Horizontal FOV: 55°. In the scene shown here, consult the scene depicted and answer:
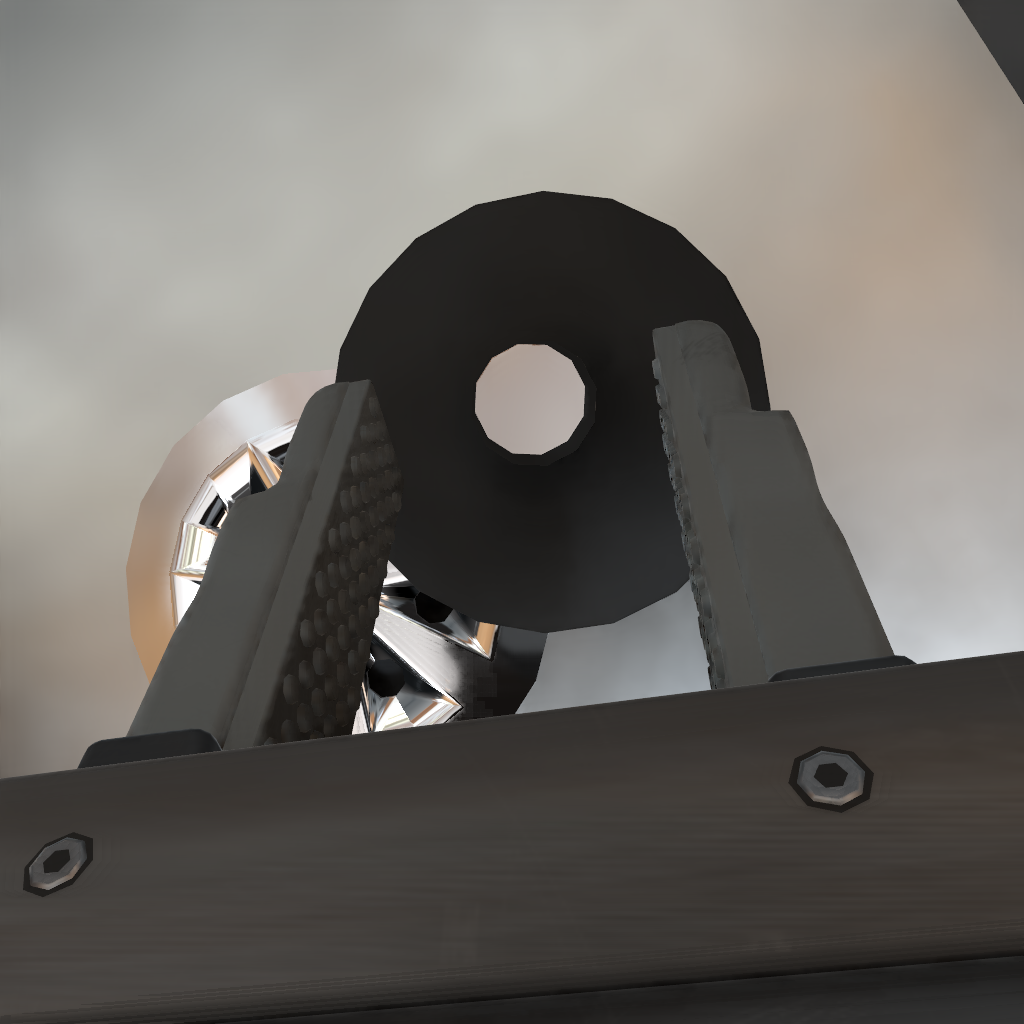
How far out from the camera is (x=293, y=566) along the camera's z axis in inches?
4.39

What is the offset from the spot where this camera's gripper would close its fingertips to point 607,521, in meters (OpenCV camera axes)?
(0.016, 0.018, 0.022)

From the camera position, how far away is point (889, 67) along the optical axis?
17.0 cm

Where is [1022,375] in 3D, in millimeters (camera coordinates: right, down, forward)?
(89, -24, 169)

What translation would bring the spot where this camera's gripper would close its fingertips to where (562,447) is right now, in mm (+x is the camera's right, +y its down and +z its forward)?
(7, 6, 4)

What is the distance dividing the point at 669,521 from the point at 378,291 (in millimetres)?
69

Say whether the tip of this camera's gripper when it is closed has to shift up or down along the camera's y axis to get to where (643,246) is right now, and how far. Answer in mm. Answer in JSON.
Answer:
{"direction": "up", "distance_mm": 32}

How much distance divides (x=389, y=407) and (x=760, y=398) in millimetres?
67

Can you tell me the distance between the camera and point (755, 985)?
50mm

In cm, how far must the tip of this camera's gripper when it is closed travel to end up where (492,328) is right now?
2.9

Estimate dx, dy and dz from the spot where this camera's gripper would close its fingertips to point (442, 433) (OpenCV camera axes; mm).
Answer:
(-14, 2, 25)

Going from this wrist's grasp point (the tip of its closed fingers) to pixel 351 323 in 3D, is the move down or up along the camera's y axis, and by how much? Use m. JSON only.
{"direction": "up", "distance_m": 0.020}

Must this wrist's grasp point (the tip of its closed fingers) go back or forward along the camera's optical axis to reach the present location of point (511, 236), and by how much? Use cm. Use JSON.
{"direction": "forward", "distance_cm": 2.6}

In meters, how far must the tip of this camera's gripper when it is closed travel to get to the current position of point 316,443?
0.034

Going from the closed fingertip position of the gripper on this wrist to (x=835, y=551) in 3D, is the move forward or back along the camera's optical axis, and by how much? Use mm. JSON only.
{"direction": "back", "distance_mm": 58}

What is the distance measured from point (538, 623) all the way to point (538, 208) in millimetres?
76

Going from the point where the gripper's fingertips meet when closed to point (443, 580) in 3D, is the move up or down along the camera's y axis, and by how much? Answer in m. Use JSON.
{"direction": "down", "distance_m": 0.029}

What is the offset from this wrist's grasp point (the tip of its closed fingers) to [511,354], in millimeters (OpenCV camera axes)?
(-2, -9, 4)

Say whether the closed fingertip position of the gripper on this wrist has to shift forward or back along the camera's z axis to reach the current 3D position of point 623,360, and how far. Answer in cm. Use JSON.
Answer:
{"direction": "forward", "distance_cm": 2.0}

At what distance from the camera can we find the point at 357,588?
0.407 feet
